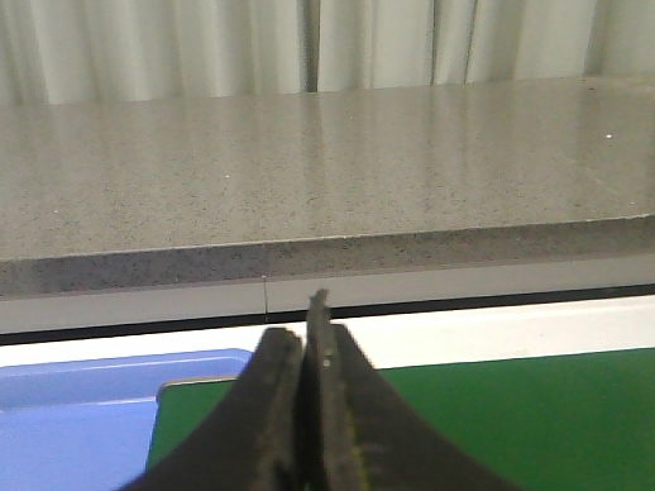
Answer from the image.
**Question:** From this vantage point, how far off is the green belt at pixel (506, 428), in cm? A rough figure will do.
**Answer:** Close to 41 cm.

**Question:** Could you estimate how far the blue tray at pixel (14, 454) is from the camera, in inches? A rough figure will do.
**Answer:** Looks like 19 in.

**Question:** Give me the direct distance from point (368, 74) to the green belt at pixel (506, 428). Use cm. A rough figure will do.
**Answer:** It's about 94 cm.

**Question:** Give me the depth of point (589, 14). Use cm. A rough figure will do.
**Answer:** 121 cm, roughly.

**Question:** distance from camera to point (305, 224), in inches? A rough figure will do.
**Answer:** Looks like 25 in.

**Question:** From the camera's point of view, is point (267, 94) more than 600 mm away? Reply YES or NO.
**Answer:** YES

